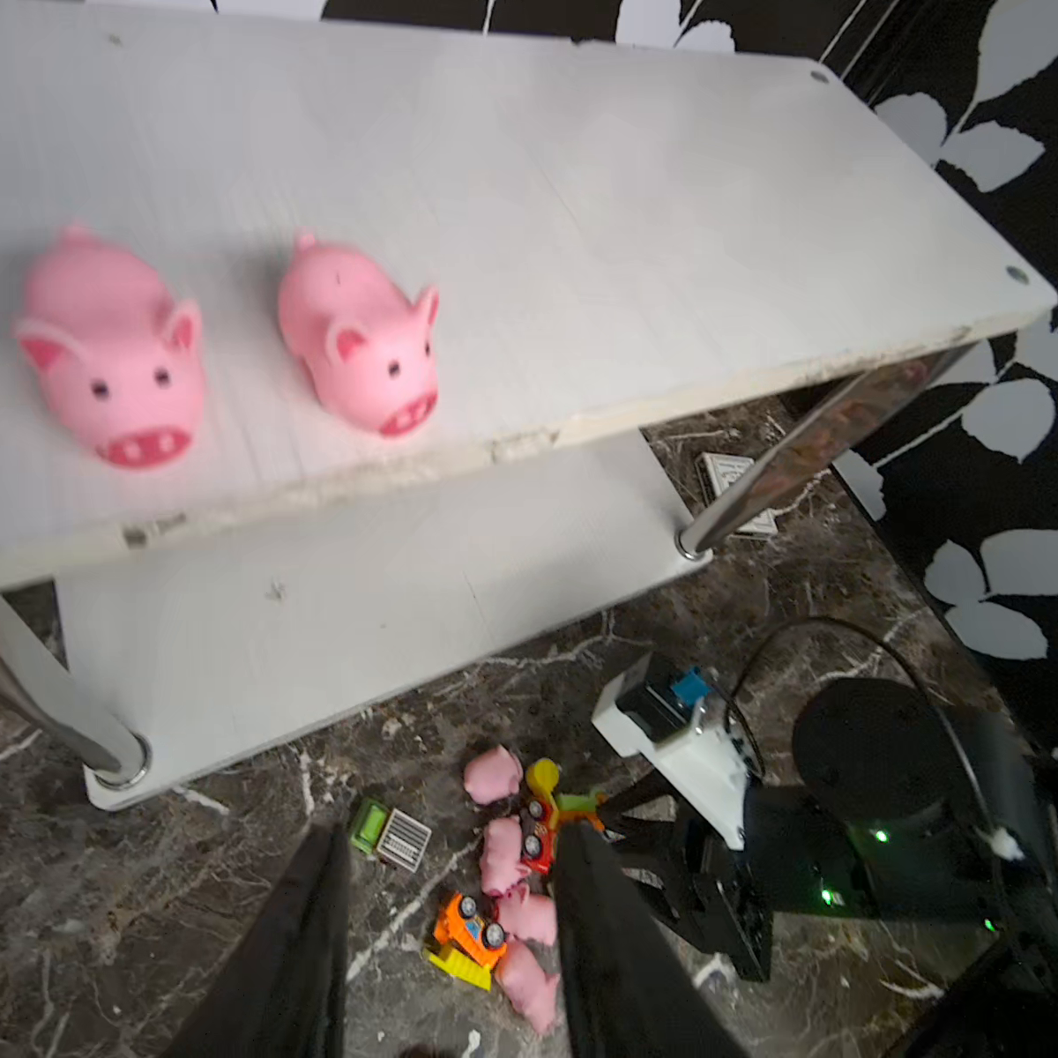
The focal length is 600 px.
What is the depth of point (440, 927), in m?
0.392
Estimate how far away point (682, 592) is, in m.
0.588
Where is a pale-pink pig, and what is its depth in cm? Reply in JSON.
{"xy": [500, 857], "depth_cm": 40.6}
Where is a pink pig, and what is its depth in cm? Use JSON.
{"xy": [107, 336], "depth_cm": 11.3}
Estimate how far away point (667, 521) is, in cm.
53.8
